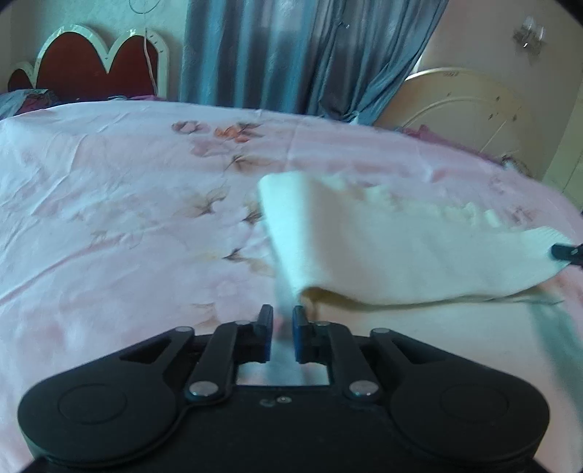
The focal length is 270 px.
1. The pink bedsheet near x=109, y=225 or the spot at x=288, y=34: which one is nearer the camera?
The pink bedsheet near x=109, y=225.
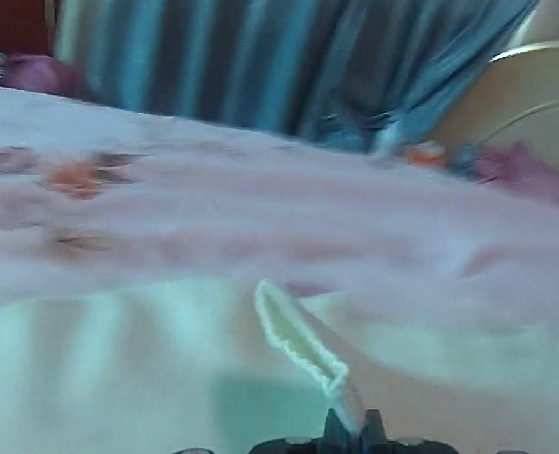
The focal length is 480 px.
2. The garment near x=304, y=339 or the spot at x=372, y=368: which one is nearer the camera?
The garment near x=304, y=339.
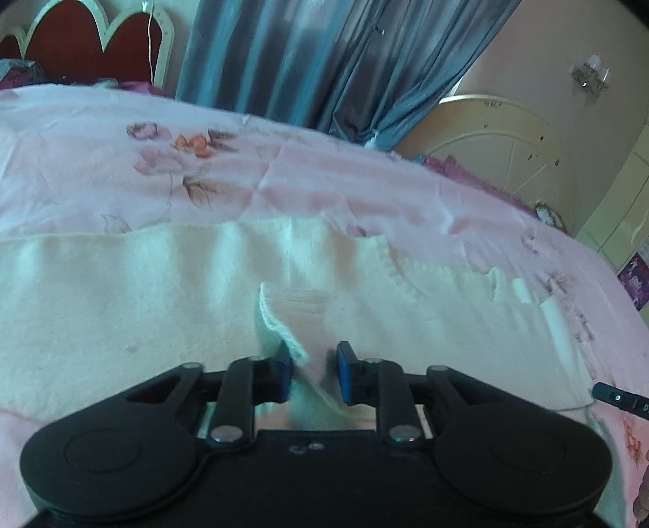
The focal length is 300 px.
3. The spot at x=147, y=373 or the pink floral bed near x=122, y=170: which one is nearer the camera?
The spot at x=147, y=373.
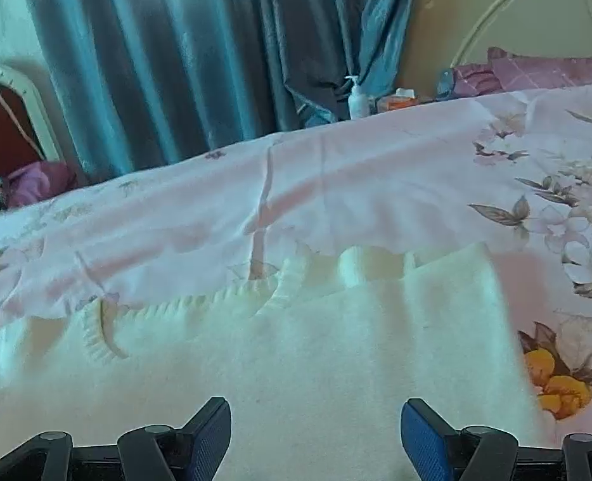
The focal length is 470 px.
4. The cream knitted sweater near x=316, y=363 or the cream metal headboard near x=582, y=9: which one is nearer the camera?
The cream knitted sweater.
